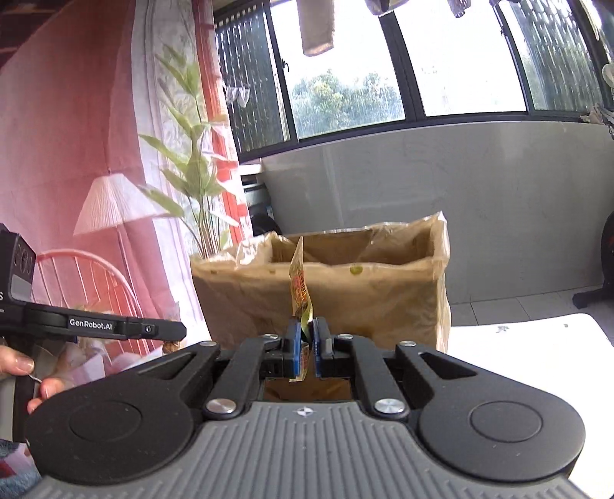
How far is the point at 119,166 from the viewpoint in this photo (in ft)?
1.83

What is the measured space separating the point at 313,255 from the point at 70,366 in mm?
566

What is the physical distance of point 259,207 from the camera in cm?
152.1

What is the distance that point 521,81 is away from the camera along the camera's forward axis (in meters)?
1.06

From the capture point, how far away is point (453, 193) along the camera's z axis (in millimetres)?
1308

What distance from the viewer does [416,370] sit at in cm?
7.1

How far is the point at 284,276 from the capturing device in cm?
27.1

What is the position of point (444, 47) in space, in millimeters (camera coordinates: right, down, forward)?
(799, -1177, 1184)

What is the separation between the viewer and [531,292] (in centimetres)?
127.5

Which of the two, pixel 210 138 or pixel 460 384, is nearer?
pixel 460 384

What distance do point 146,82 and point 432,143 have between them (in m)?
1.28

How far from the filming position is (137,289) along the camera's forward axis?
0.61 metres

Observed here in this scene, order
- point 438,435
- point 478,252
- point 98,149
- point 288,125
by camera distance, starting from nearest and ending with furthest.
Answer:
point 438,435 < point 98,149 < point 478,252 < point 288,125

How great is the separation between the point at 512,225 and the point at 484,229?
0.17m

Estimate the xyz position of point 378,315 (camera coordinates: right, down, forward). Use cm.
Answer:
(6.2, 5.3, 23.6)

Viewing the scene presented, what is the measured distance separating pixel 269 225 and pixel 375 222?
56.7cm

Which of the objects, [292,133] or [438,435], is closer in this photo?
[438,435]
